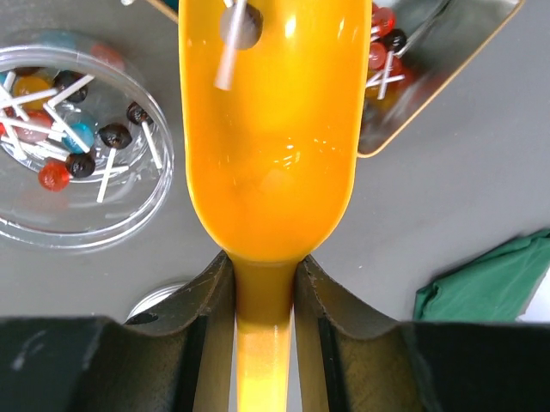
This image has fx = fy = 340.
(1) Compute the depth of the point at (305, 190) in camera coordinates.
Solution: Its depth is about 118 mm.
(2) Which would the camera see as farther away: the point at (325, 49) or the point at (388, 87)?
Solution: I'd go with the point at (388, 87).
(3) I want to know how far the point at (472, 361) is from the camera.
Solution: The point at (472, 361) sits about 32 mm away.
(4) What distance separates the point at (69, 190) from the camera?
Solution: Depth: 193 mm.
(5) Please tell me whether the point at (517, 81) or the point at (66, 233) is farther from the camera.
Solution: The point at (517, 81), I'd say.
